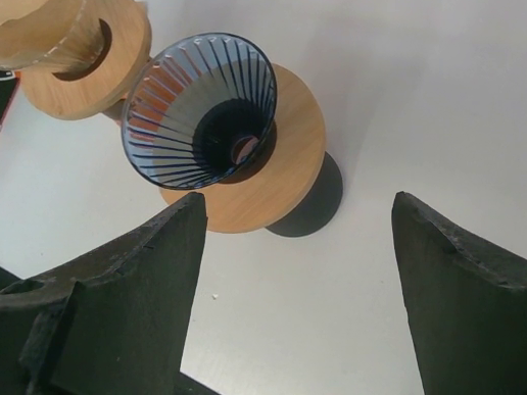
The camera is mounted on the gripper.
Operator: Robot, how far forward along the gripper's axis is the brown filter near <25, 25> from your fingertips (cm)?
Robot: 16.0
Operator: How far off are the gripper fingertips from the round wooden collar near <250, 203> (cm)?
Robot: 12.8
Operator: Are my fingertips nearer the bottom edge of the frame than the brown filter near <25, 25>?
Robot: yes
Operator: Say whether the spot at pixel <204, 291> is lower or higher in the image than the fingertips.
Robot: lower
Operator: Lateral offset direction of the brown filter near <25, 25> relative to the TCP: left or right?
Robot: left
